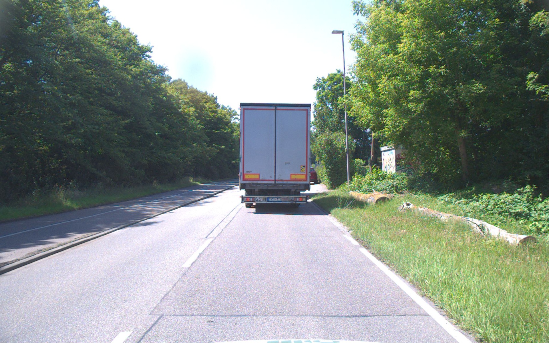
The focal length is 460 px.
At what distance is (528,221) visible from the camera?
1007 cm

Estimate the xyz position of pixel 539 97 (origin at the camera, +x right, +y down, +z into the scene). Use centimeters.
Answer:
(920, -241, 1628)

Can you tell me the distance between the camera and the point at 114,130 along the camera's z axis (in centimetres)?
3179

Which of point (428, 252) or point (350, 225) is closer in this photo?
point (428, 252)

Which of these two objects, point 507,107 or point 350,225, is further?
point 507,107

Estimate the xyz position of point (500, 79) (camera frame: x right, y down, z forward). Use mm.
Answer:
(7672, -2954, 16006)

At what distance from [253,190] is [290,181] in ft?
5.39

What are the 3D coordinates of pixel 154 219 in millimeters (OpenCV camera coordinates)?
(-4494, 1754, 16676)

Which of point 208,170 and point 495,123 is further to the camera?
point 208,170

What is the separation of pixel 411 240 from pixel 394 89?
9.36m

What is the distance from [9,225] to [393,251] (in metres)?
13.0

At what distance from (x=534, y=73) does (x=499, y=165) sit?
189 inches

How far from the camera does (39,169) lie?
26990 mm

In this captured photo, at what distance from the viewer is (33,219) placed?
1714cm

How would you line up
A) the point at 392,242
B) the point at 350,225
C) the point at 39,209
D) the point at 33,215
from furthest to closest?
the point at 39,209
the point at 33,215
the point at 350,225
the point at 392,242

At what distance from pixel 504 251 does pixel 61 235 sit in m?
10.7

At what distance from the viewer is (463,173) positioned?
19.0 meters

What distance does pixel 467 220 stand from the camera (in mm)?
9762

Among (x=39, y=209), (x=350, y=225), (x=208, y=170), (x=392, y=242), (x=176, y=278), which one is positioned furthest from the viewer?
(x=208, y=170)

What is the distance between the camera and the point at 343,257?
8005 mm

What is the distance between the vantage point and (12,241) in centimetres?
1141

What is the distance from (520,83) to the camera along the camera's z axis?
53.8 ft

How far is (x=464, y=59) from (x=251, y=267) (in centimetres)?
1238
